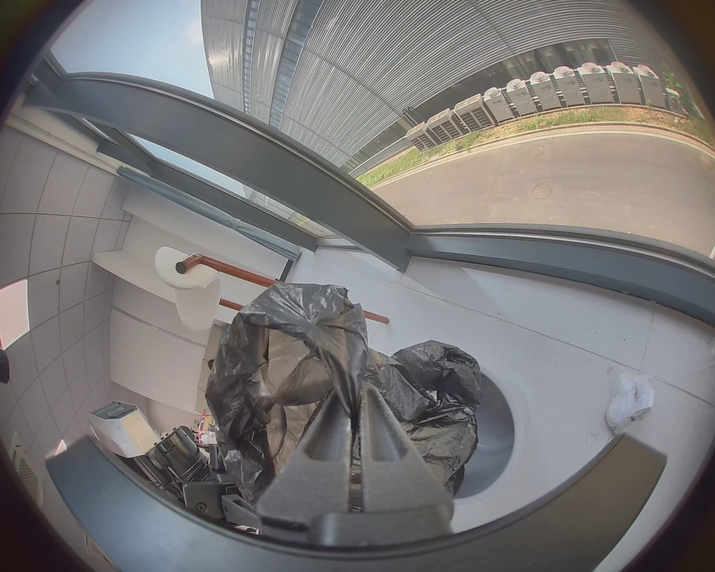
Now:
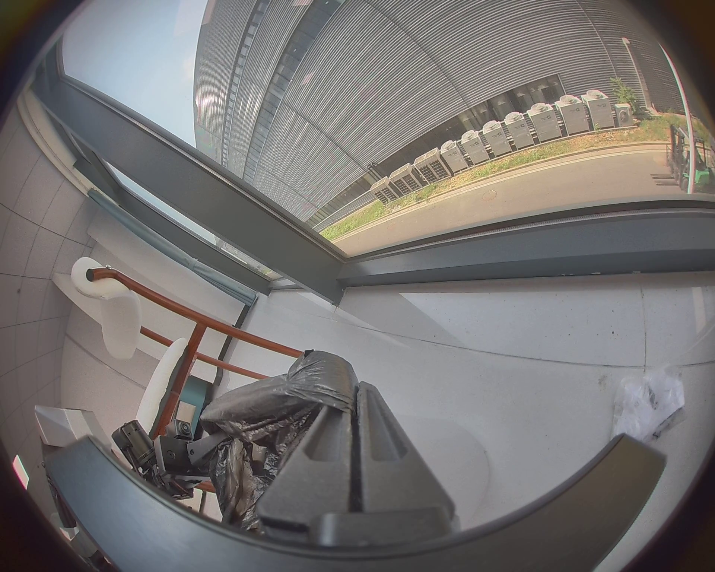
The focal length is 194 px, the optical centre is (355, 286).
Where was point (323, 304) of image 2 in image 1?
[385, 269]
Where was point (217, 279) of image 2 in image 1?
[260, 236]
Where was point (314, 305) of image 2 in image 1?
[372, 268]
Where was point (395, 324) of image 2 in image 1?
[461, 297]
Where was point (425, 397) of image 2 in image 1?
[484, 358]
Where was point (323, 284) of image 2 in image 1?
[390, 253]
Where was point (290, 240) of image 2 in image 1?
[363, 213]
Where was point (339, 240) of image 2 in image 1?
[408, 214]
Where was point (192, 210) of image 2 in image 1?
[270, 189]
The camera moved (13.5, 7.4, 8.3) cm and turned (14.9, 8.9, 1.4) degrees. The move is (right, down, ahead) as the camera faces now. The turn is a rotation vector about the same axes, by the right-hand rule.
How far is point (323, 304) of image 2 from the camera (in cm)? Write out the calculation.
Same point in image 1: (385, 269)
Lens distortion: small
Corrected for the turn = (385, 269) rotated by (-14.9, -8.9, -1.4) degrees = (355, 319)
Shift in x = 355 − 323 = 32 px
Pixels from centre = 355 − 355 = 0 px
Depth = (focal length × move right − pixels from centre × move ahead) / shift = (194 × 13.5 − 0 × 8.3) / 32 = (2619 − 0) / 32 = 2619 / 32 = 81.8 cm
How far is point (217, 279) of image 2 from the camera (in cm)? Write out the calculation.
Same point in image 1: (260, 236)
Lens distortion: too large to triangulate
Depth by eye ≈ 222.2 cm
